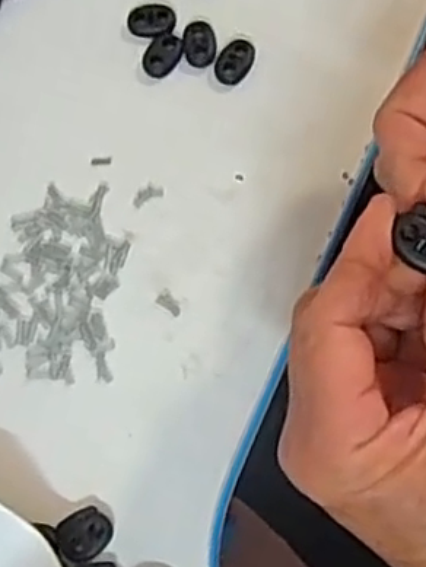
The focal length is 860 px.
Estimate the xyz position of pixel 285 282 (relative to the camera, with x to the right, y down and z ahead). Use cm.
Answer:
(3.1, -0.1, 36.9)

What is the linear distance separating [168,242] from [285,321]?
61 mm

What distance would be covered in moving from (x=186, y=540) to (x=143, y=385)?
6.5 cm

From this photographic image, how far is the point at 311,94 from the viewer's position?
1.262 ft

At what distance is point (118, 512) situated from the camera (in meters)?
0.347

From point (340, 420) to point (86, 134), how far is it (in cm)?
19.9

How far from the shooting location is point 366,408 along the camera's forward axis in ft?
0.809

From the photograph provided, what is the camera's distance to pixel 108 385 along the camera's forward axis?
0.359 metres

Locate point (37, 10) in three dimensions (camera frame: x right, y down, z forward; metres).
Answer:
(-0.082, -0.127, 0.401)

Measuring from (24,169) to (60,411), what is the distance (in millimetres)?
109

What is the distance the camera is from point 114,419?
0.356 meters

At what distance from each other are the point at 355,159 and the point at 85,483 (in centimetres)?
18.0

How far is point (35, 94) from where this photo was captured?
15.45 inches

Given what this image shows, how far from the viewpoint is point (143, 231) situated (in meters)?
0.373

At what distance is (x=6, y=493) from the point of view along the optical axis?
35.0cm

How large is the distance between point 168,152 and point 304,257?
76 millimetres

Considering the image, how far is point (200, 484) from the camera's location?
0.349 meters

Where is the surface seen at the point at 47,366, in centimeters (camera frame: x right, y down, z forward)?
(-7.0, 3.5, 36.2)
